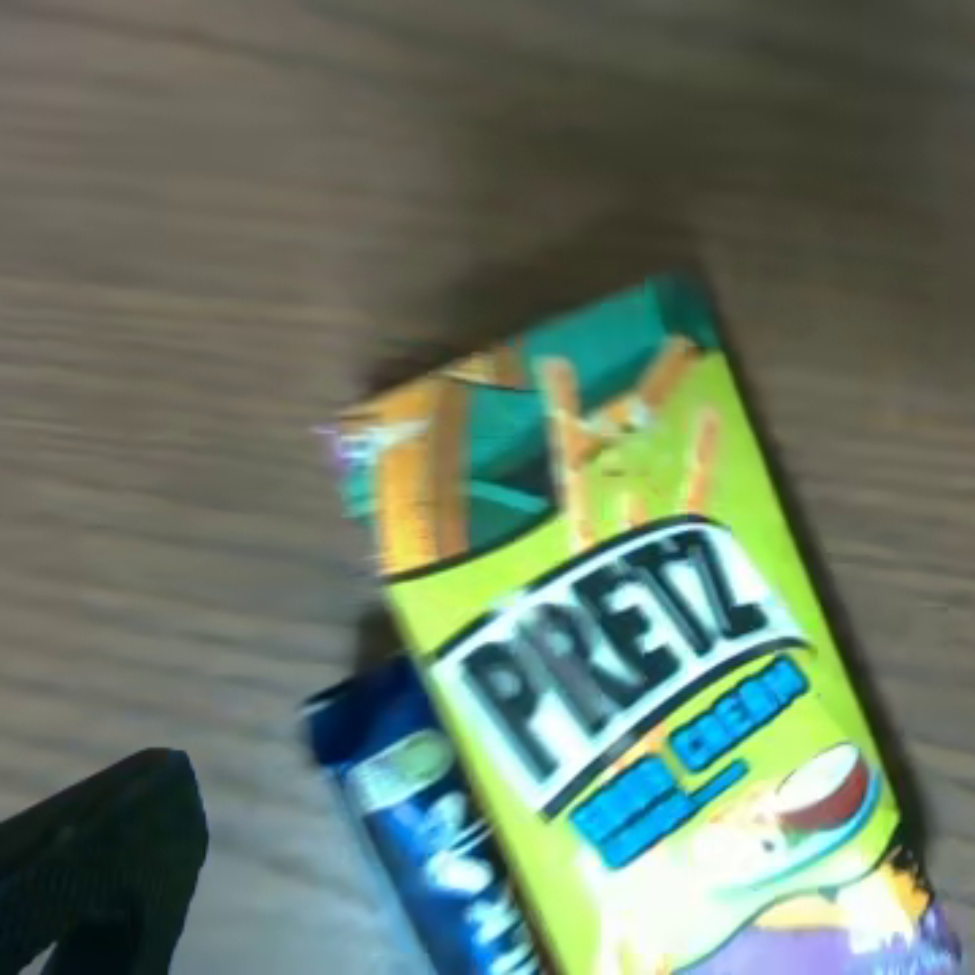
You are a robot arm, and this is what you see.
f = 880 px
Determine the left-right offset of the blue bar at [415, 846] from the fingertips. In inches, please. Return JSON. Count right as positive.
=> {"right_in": -1.5}
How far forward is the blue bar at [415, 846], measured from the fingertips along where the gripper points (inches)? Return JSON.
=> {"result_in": 2.2}
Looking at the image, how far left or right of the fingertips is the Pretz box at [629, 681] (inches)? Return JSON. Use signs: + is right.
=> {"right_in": 0.2}
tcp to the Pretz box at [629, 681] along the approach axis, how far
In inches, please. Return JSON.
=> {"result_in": 2.5}
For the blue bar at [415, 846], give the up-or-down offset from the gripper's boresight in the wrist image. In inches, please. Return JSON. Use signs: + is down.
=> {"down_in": 2.8}
